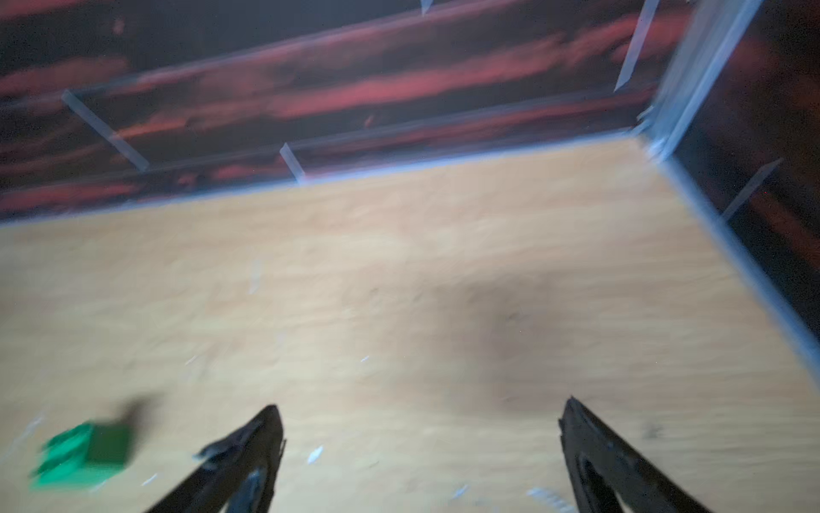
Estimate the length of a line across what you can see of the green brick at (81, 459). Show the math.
Real size ≈ 5.0 cm
Opposite edges: (81, 424), (81, 487)
Size in the image = 487 - 424 = 63 px
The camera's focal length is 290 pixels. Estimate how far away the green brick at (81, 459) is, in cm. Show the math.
Distance = focal length × real size / size in the image = 290 × 5.0 / 63 = 23.0 cm
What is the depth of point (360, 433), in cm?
22.1
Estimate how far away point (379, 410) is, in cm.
22.7
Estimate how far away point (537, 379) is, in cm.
22.1
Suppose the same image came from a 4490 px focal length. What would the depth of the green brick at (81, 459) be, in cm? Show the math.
Distance = focal length × real size / size in the image = 4490 × 5.0 / 63 = 356.3 cm
